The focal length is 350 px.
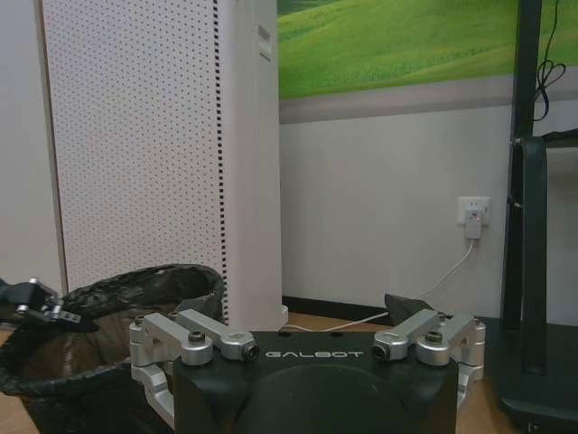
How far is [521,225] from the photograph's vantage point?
0.871m

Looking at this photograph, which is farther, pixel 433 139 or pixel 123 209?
pixel 433 139

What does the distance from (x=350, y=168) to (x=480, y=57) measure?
0.474 meters

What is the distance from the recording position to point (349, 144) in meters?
1.152

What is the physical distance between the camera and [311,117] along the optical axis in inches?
46.85

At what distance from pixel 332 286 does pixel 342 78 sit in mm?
697

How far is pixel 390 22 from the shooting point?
105.6cm

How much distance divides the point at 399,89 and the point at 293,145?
1.255 feet

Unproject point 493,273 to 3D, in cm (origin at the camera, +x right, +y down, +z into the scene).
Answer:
(61.7, 15.6, 103.4)

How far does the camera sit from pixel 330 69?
45.01 inches

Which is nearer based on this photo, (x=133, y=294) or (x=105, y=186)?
(x=133, y=294)

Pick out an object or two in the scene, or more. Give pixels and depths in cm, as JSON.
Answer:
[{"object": "bin", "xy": [107, 298], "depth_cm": 46.9}]

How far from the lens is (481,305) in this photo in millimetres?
1056

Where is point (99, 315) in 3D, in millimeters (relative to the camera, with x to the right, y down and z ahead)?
(-243, 125, 462)

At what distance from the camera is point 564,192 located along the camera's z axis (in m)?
0.943

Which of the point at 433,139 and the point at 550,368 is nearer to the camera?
the point at 550,368

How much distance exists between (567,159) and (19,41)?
5.005 ft

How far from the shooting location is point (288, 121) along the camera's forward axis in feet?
4.014
